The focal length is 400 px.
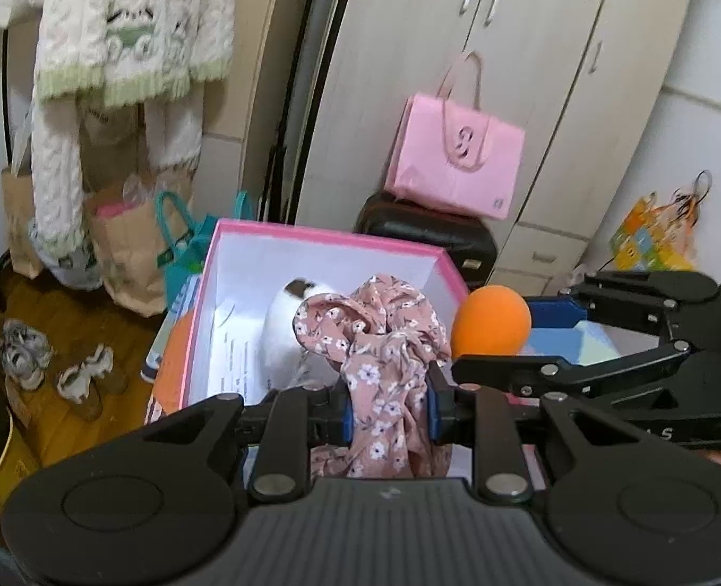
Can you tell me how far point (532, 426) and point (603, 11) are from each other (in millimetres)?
1210

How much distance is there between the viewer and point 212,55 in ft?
2.495

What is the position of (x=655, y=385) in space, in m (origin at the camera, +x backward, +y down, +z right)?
(-0.111, 0.035, 0.105)

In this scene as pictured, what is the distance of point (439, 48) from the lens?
830 mm

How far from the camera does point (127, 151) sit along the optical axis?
101.0 centimetres

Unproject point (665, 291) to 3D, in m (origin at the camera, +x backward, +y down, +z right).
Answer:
(-0.165, 0.001, 0.161)

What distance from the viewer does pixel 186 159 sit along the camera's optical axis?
1001mm

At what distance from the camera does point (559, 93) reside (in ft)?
2.950

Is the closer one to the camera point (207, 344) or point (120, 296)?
point (207, 344)

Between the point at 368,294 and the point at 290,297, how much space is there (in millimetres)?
130

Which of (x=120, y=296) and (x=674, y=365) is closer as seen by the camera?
(x=674, y=365)

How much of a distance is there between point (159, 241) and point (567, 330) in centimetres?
89.8

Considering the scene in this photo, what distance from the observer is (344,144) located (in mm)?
981

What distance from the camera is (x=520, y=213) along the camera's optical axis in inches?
45.06

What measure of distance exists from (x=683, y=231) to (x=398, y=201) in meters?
0.787

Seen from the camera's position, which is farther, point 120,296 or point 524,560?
point 120,296

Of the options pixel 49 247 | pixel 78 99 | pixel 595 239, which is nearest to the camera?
pixel 78 99

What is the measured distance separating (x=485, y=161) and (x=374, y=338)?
0.905 m

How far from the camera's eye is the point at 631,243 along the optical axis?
3.024 feet

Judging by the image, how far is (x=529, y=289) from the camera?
134.8cm

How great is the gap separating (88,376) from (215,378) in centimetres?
84.4

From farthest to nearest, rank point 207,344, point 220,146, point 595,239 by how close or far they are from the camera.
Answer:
1. point 595,239
2. point 220,146
3. point 207,344

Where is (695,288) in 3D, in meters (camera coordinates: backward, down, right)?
(-0.158, 0.000, 0.180)
